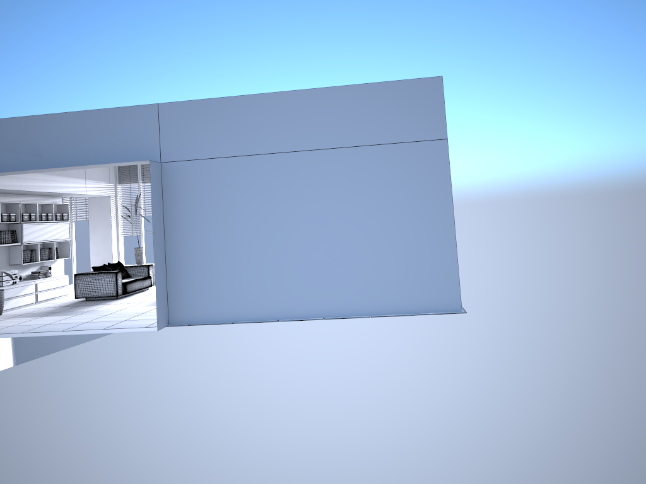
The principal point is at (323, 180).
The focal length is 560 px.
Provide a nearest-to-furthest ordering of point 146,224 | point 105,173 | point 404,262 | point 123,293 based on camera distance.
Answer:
1. point 404,262
2. point 123,293
3. point 105,173
4. point 146,224

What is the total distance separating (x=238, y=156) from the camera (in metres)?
7.56

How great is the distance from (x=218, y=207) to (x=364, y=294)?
227cm

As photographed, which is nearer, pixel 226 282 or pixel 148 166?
pixel 226 282

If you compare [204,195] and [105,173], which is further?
[105,173]

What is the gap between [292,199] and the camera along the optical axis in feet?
24.4

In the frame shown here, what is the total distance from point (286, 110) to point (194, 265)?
2.43 m

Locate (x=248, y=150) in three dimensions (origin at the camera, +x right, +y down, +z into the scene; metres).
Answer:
(-1.01, -0.40, 7.54)

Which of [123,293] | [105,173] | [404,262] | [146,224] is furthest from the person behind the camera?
[146,224]

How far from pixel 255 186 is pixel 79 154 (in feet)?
8.49

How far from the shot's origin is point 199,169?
7.62 meters

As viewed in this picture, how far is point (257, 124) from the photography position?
755cm

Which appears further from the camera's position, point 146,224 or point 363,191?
point 146,224

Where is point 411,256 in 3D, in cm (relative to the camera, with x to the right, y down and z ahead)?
(114, 98, 719)

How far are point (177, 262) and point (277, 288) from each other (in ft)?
4.70

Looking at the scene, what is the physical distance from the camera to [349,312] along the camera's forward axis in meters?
7.25

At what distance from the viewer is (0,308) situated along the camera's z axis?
31.4 ft

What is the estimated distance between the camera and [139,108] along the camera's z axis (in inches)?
306

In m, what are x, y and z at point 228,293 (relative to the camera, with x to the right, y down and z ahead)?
(-1.27, 1.53, 7.46)

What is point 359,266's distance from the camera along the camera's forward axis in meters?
7.26

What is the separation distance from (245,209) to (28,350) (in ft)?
48.1

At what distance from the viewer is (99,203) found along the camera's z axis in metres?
14.0

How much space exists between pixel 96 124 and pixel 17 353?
13497 mm
